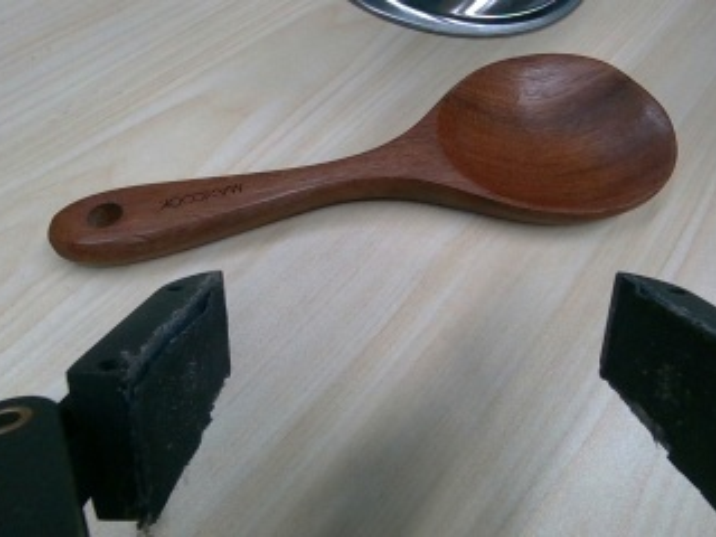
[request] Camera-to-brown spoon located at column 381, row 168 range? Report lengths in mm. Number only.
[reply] 159
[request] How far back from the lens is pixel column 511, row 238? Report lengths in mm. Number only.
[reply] 166
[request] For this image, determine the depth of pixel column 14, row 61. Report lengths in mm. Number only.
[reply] 190
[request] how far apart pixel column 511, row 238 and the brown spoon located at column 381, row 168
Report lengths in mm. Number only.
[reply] 51
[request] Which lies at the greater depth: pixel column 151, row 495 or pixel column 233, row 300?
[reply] pixel column 233, row 300
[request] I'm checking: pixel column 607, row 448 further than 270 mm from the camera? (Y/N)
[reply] N
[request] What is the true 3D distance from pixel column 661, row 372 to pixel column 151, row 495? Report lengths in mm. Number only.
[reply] 79
